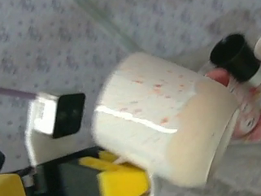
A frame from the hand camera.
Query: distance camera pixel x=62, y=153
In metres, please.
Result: Roughly 0.32 m from the viewpoint.
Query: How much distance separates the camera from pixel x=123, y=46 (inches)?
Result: It's 42 in away.
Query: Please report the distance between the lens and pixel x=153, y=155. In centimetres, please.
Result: The camera is 24 cm from pixel x=153, y=155.
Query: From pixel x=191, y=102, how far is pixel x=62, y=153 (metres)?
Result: About 0.15 m.
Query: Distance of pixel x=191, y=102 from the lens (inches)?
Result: 9 in, roughly.
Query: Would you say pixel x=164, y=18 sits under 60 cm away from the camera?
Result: No
